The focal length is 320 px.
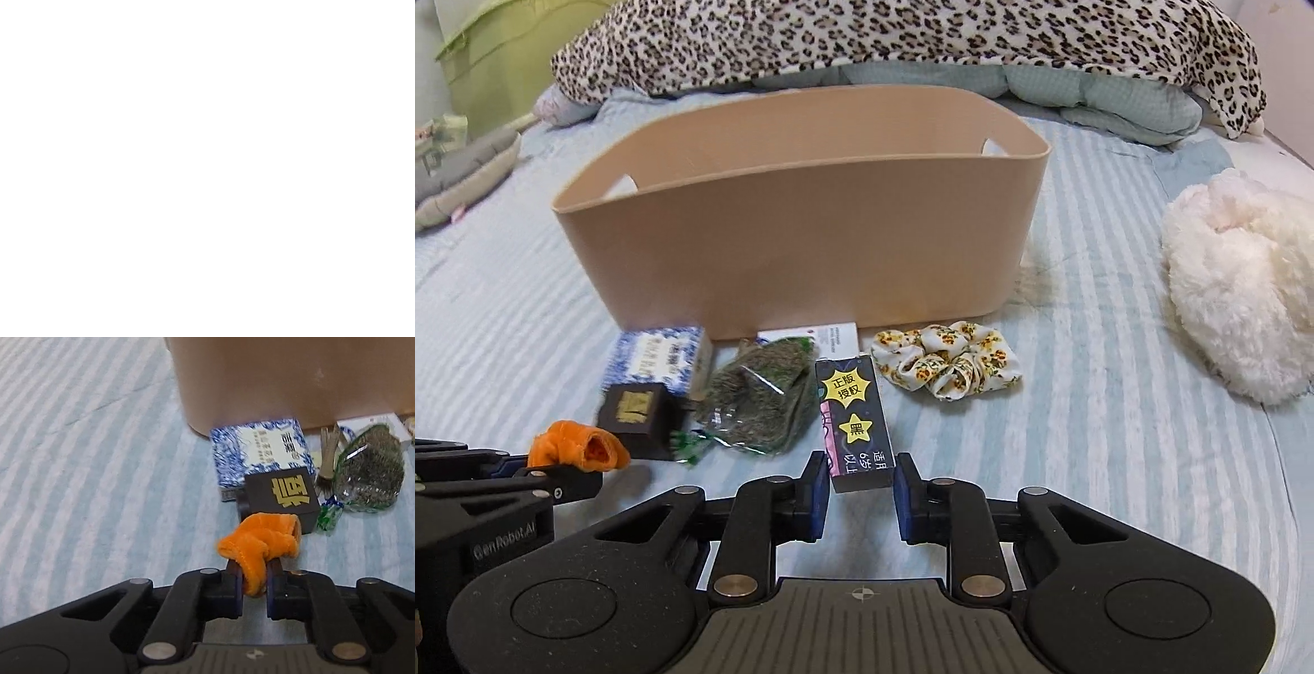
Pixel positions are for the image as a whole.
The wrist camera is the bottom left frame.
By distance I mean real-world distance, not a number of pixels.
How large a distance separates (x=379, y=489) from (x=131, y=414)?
20.0 cm

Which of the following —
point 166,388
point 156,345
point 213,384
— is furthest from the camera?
point 156,345

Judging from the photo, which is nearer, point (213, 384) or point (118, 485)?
point (213, 384)

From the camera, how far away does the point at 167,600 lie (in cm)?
8.5

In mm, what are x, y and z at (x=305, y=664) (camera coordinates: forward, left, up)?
(57, -18, -32)

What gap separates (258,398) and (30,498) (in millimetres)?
180

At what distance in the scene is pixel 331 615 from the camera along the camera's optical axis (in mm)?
72

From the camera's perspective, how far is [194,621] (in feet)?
0.254

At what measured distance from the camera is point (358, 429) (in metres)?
0.219

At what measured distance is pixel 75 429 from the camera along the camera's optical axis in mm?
251

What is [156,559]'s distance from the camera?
191 millimetres

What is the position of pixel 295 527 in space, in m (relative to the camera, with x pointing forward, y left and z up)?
(0.148, -0.041, -0.010)

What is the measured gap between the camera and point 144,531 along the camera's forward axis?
20.1cm

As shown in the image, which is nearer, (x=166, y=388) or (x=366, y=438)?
(x=366, y=438)

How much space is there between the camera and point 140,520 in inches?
8.09

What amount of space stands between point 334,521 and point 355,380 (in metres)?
0.100

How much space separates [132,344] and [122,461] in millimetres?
164
